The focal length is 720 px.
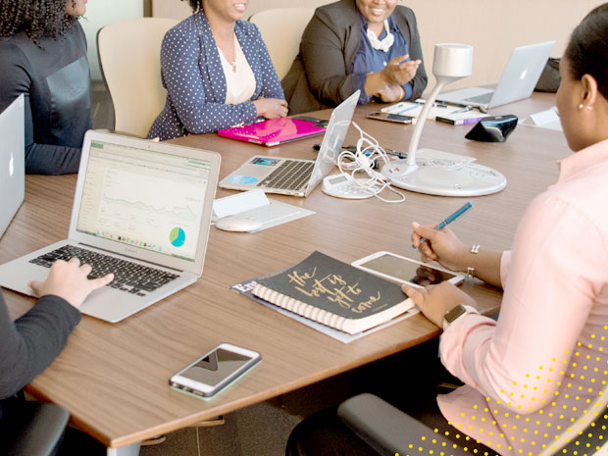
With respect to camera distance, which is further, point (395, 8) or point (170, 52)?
point (395, 8)

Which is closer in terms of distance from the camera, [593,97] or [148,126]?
[593,97]

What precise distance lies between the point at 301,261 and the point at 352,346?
0.31 meters

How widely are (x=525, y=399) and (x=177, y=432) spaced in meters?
1.27

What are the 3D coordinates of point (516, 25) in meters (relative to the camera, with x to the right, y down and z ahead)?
(1.14, -1.08, 3.86)

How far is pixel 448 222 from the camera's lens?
1422 mm

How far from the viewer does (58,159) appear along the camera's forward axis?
6.19 ft

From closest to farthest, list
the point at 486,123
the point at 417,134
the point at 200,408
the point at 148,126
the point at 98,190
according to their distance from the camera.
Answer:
1. the point at 200,408
2. the point at 98,190
3. the point at 417,134
4. the point at 486,123
5. the point at 148,126

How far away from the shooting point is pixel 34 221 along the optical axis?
1576 millimetres

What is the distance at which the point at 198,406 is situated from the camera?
954mm

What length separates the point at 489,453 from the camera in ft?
3.68

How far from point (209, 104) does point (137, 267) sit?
1134 millimetres

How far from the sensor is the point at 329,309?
1.18 m

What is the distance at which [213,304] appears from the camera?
4.02 feet

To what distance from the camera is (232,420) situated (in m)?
2.07

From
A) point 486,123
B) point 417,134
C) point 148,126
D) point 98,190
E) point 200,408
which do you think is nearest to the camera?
point 200,408

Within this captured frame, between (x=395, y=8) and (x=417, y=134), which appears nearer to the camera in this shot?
(x=417, y=134)

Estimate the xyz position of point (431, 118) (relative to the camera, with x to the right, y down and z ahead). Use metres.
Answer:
(0.47, -0.40, 2.62)

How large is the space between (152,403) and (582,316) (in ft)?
1.89

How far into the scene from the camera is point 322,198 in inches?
69.5

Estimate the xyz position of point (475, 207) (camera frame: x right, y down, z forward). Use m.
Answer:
(0.41, -0.05, 1.75)

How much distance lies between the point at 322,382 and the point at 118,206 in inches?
28.3

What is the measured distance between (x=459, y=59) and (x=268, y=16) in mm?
1596
